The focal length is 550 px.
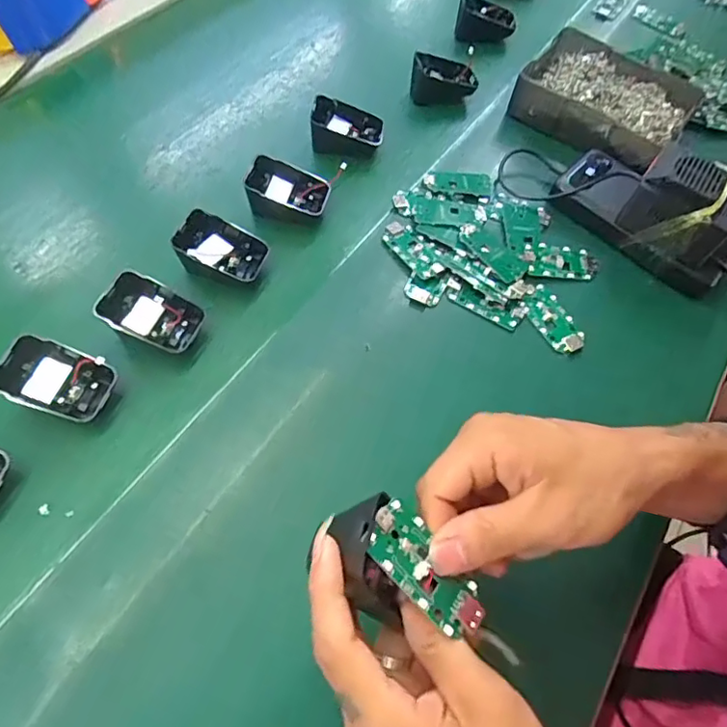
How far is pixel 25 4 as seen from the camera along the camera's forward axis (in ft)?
1.761

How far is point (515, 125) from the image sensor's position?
0.544 metres

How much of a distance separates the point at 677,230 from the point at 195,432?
394mm

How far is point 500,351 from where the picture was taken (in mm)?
431

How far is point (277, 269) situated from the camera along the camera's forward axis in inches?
17.84

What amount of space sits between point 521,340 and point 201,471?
0.254 meters

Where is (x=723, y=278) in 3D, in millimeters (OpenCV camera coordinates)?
(298, -72, 452)

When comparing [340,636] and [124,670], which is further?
[124,670]

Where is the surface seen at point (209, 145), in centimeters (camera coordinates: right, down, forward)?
(-14.7, -21.0, 51.1)

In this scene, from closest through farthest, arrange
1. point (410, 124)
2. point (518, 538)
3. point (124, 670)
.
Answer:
point (518, 538) < point (124, 670) < point (410, 124)

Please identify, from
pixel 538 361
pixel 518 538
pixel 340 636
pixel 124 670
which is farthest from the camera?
pixel 538 361

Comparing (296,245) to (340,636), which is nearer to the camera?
(340,636)

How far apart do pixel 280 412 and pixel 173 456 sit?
7.5 centimetres

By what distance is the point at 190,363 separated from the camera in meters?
0.414

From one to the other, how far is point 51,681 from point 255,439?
0.168 metres

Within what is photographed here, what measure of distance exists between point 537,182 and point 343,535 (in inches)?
16.40

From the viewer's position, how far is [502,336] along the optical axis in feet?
1.417

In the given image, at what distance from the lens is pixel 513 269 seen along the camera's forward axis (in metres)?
0.447

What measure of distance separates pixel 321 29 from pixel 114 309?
443 mm

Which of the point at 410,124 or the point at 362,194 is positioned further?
the point at 410,124

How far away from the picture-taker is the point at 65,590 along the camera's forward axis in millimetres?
333

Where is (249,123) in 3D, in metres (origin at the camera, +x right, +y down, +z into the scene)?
(-0.115, -0.243, 0.540)

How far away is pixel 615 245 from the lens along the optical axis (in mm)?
475
